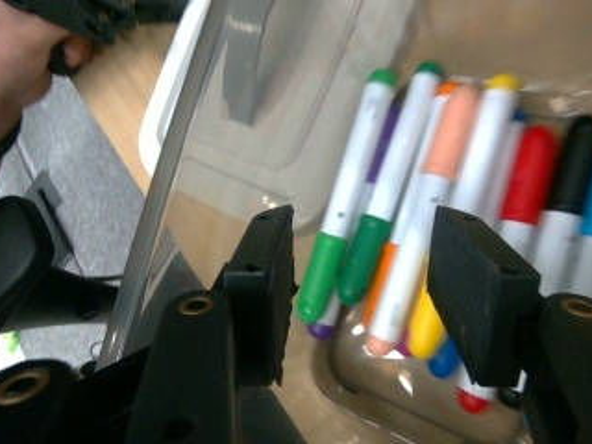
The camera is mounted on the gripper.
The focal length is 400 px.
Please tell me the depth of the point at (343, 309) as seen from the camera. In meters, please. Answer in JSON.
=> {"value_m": 0.227}
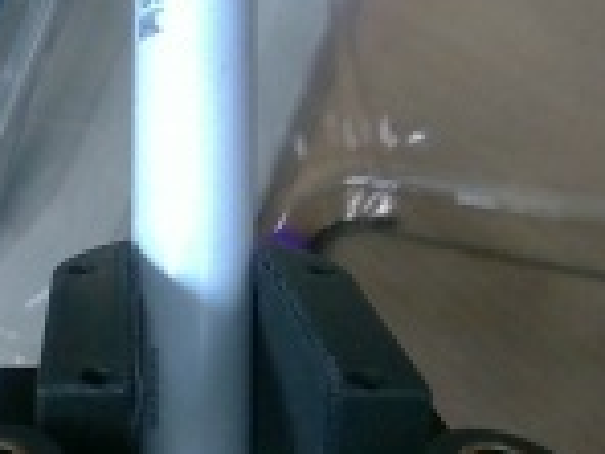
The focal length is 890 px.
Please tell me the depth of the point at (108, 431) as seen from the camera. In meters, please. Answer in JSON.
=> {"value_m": 0.075}
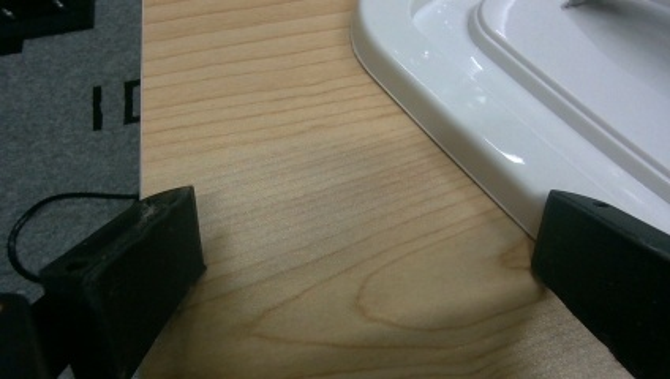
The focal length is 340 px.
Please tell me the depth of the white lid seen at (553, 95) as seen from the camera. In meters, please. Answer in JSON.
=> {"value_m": 0.116}
